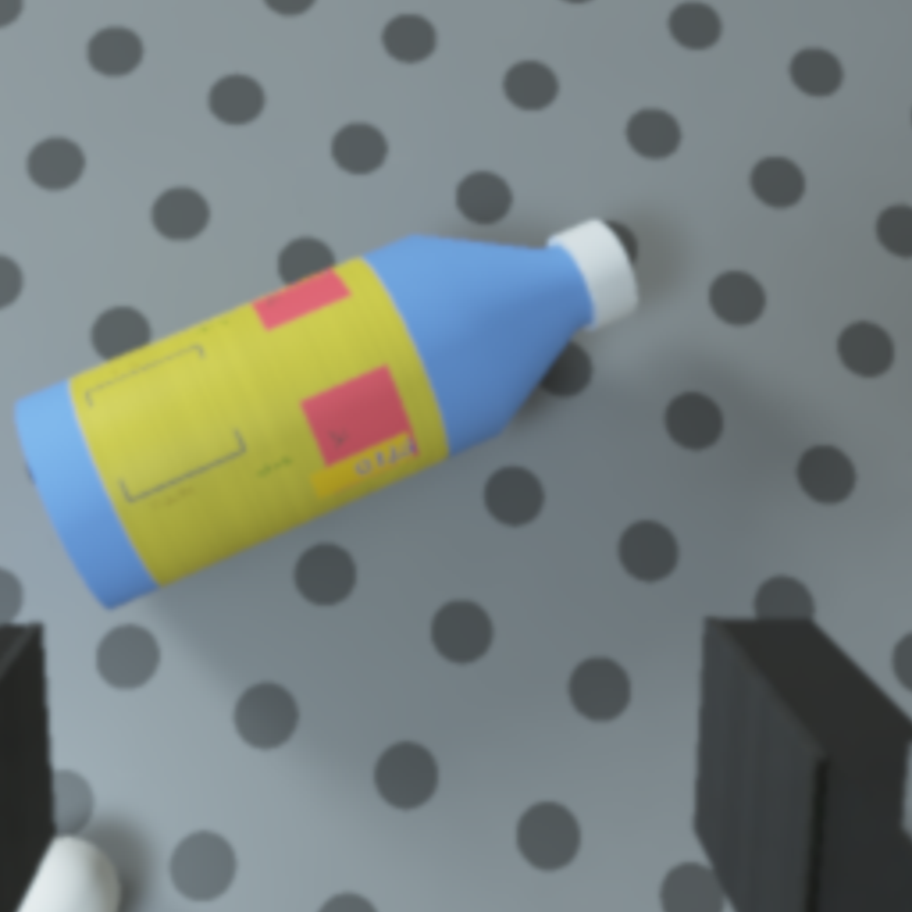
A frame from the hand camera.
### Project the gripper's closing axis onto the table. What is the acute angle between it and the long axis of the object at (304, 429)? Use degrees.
24

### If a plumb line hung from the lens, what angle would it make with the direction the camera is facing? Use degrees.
12

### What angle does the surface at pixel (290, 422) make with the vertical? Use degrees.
71

